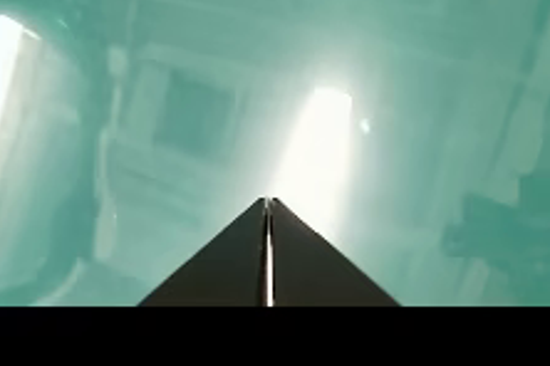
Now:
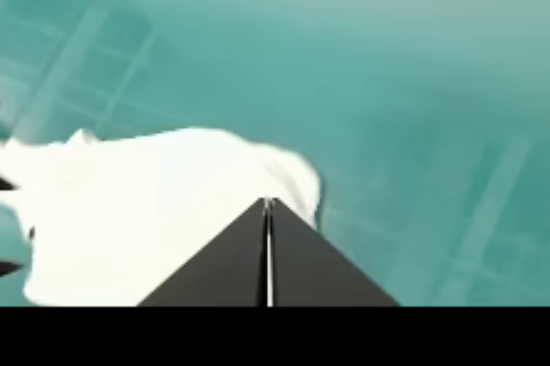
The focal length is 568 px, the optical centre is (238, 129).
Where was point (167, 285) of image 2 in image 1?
on the gripper
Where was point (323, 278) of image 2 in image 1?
on the gripper
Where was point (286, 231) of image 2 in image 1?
on the gripper
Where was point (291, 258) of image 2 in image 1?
on the gripper
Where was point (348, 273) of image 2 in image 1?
on the gripper
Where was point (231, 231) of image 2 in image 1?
on the gripper
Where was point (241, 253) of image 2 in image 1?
on the gripper
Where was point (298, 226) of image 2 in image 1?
on the gripper
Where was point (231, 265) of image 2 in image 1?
on the gripper
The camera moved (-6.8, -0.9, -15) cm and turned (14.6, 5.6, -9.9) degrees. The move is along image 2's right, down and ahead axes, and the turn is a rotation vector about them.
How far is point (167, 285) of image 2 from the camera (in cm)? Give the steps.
In image 1: it moves with the camera, so can't triangulate
Estimated depth ≈ 11.2 cm
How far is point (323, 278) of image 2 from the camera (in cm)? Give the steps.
In image 1: it moves with the camera, so can't triangulate
Estimated depth ≈ 11.4 cm
